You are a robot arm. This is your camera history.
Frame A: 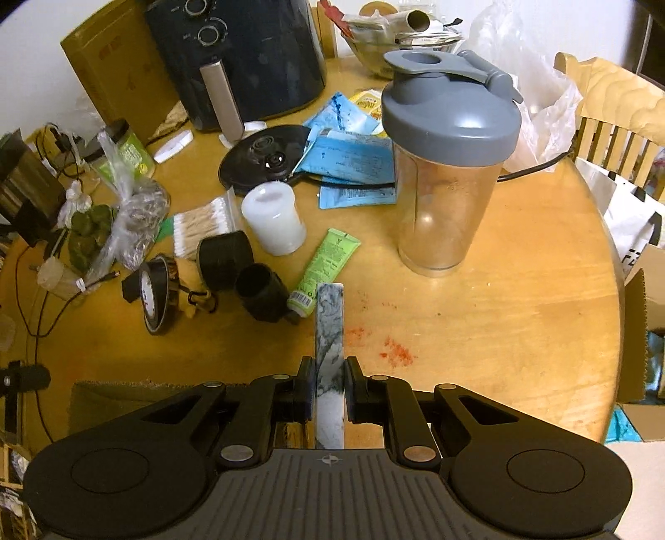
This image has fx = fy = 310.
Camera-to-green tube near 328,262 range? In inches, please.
about 11.7 in

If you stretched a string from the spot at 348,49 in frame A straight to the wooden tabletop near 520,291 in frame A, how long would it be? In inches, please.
about 23.6 in

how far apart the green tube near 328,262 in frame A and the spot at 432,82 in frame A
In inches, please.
about 7.6 in

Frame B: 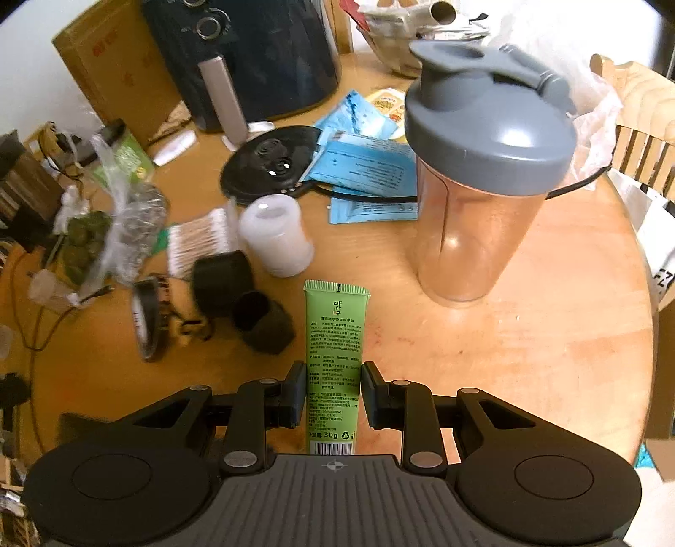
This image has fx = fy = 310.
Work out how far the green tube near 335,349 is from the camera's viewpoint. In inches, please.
about 5.0 in

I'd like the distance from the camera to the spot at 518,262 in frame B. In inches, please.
about 8.9 in

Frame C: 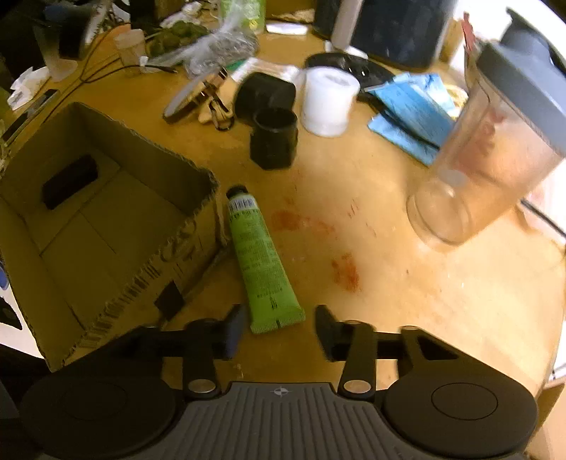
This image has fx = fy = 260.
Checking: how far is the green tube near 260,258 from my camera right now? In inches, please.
about 6.7 in

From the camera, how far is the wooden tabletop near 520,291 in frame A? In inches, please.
about 10.8 in

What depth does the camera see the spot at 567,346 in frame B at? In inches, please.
about 7.4 in

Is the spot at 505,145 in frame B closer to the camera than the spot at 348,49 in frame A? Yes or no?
yes

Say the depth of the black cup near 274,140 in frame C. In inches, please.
about 7.7 in

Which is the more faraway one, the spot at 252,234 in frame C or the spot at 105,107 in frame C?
the spot at 105,107 in frame C

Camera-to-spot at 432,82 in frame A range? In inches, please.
about 5.2 in

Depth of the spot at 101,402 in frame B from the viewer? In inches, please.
about 9.7 in

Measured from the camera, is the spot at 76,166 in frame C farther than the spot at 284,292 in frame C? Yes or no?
yes

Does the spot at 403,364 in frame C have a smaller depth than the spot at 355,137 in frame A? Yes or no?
yes

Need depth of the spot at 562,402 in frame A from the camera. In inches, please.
about 8.7 in

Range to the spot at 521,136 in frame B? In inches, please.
about 3.5 in

